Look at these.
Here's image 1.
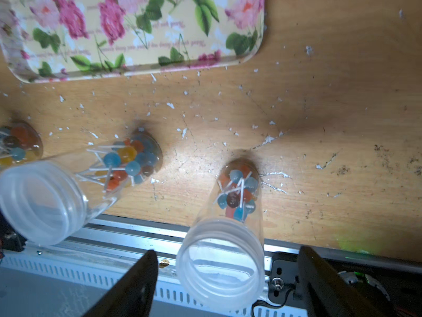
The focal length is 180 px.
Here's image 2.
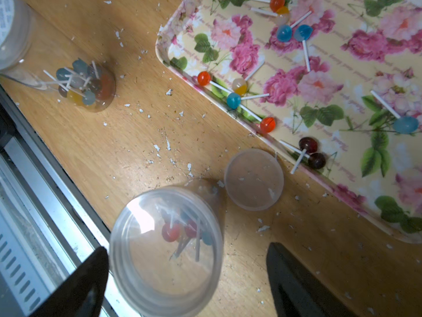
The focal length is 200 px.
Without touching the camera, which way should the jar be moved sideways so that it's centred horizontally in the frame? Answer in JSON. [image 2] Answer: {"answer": "right"}
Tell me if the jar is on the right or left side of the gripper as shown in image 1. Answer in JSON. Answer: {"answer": "left"}
